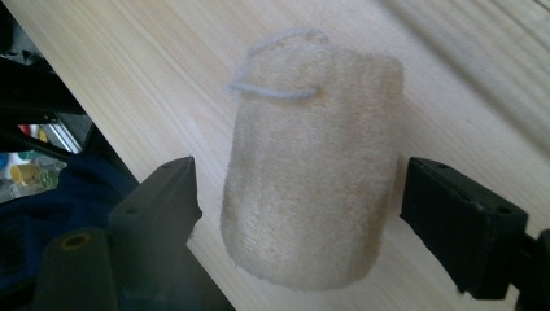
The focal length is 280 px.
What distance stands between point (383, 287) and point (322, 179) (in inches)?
3.62

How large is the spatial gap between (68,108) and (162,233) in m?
0.47

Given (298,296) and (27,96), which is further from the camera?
(27,96)

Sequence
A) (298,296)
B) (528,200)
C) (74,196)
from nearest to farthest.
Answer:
1. (528,200)
2. (298,296)
3. (74,196)

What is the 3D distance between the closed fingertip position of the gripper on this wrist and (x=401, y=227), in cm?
6.4

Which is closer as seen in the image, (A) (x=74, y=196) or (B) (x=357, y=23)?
(B) (x=357, y=23)

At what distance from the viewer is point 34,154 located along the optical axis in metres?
1.40

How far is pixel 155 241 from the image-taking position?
0.223 feet

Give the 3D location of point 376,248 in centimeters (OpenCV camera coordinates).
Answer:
(3.7, 3.4, 10.2)

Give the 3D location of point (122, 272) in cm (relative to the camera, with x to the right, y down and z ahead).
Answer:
(-3.6, 2.8, 6.6)

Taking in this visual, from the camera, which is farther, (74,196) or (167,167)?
(74,196)

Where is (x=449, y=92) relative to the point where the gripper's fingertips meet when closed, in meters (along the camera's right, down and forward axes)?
(0.066, -0.033, 0.008)

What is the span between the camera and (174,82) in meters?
0.18

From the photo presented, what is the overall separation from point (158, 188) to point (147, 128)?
0.13m

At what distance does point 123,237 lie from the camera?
0.06m

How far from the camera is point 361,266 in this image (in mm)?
96

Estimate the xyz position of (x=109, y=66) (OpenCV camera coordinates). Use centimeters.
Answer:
(-11.9, -6.4, 20.2)

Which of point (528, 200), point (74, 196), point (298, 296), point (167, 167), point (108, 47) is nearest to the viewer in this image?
point (167, 167)

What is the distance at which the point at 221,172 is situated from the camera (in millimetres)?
174

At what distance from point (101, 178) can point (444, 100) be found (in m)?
0.33

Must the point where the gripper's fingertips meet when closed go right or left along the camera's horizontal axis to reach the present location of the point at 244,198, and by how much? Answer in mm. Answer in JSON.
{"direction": "left", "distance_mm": 19}

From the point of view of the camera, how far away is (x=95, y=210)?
0.950ft

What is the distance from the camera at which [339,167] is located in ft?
0.29

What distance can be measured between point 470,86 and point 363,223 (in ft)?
0.25

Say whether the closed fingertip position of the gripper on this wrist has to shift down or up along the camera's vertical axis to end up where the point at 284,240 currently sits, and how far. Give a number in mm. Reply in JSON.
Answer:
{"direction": "down", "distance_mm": 20}

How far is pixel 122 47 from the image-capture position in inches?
7.64
